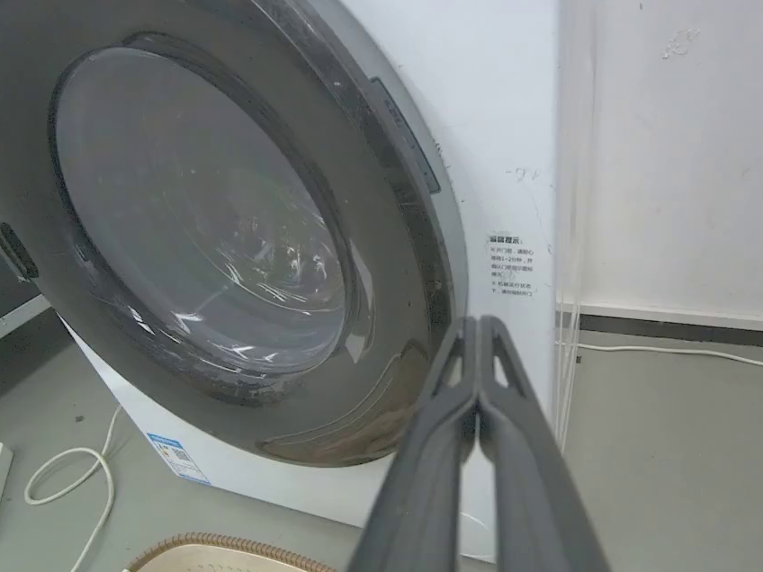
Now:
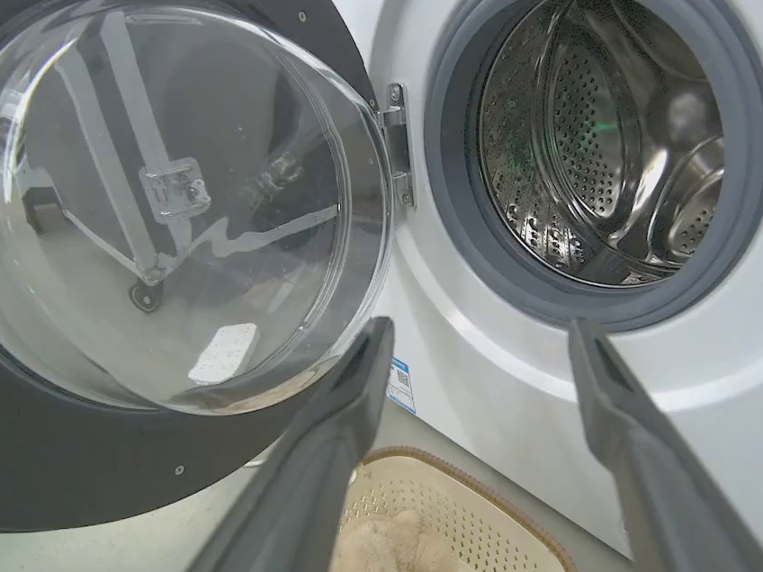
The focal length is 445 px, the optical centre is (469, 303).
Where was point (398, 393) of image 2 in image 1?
[185, 470]
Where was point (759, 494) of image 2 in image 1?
[488, 466]
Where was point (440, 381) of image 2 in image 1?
[215, 448]
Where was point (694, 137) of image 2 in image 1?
hidden
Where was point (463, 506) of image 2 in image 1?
[257, 570]
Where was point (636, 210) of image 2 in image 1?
hidden
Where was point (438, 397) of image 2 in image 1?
[222, 463]
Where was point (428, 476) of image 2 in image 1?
[213, 554]
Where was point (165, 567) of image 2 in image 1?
out of view
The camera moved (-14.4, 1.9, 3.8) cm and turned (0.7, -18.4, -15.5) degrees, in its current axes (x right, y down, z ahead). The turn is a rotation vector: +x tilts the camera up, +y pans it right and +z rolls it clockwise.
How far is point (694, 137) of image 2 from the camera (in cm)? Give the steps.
In image 1: hidden, so can't triangulate
Depth by eye ≈ 64.2 cm
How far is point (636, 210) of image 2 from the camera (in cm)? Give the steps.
In image 1: hidden, so can't triangulate
Depth by eye ≈ 75.3 cm
